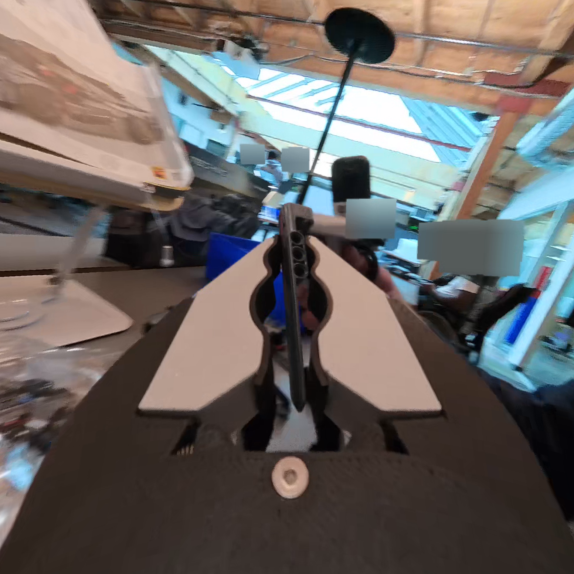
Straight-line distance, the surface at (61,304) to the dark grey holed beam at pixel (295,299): 37.8 cm.
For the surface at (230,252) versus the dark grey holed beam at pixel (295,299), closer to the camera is the dark grey holed beam at pixel (295,299).
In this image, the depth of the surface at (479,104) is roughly 348.9 cm.
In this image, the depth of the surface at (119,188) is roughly 31.1 cm.
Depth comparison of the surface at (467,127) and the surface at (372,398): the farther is the surface at (467,127).
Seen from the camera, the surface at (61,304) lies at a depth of 37.6 cm.
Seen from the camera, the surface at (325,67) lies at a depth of 415.2 cm.
